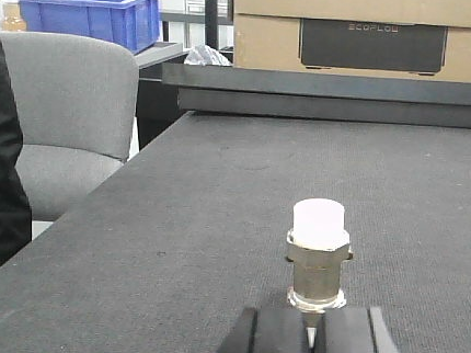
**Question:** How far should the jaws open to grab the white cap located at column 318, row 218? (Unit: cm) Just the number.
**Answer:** 3.0

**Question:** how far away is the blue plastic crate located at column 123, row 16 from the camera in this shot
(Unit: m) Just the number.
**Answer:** 1.454

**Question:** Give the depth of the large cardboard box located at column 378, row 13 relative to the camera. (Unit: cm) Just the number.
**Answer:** 87.0

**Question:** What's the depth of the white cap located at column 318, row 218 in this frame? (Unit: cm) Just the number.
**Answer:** 32.5

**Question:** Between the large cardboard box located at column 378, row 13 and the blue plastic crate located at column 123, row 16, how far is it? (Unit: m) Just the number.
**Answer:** 0.855

